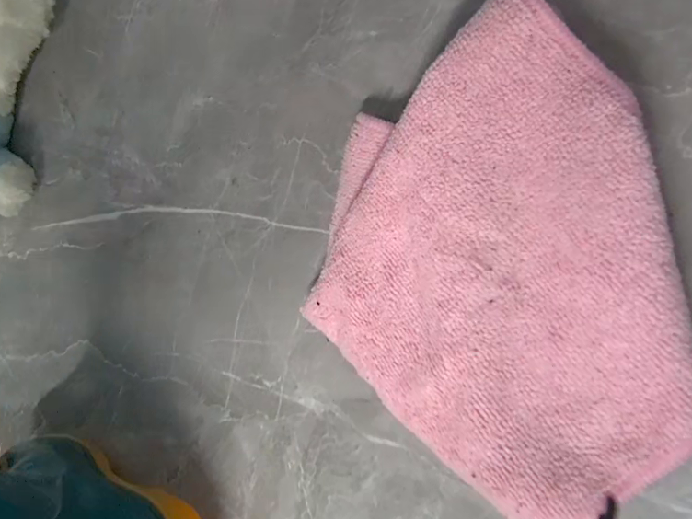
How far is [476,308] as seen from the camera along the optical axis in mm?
268

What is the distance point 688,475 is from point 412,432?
0.342 ft

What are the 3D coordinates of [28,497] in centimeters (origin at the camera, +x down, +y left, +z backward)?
(11.2, 16.1, -30.1)

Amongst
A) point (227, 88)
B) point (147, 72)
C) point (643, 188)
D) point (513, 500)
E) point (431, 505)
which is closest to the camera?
point (643, 188)

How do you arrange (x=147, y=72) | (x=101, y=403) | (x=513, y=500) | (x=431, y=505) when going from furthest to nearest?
(x=101, y=403) → (x=147, y=72) → (x=431, y=505) → (x=513, y=500)

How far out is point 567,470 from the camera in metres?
0.257

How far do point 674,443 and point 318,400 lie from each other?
169mm

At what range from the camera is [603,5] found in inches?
10.16

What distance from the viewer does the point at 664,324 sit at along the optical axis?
23.8cm

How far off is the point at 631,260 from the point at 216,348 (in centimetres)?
24.3

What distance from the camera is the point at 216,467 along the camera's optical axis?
39.8cm

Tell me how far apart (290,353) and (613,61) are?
0.210m

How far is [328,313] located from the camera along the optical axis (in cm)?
31.4

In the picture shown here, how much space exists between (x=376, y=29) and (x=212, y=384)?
0.739 feet

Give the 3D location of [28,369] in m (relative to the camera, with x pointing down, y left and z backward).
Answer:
(0.090, 0.280, -0.518)

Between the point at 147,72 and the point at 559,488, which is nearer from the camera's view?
the point at 559,488

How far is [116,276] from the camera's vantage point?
441mm

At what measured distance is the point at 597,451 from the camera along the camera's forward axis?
25.6 centimetres

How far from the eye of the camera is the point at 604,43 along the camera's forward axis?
0.849 ft

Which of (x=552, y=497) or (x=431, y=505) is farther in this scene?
(x=431, y=505)

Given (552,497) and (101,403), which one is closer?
(552,497)

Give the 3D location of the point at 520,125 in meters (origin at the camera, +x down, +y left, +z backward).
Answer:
(-0.051, -0.068, -0.259)

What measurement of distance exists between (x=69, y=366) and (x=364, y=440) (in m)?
0.276
